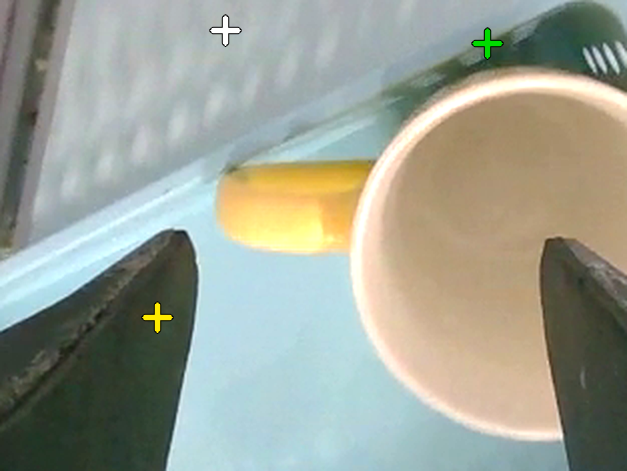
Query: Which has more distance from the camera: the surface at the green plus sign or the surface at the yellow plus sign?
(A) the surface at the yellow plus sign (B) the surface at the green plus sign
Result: B
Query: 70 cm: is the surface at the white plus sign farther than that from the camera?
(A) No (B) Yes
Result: A
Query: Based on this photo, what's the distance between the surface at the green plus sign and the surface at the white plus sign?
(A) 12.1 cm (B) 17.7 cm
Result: A
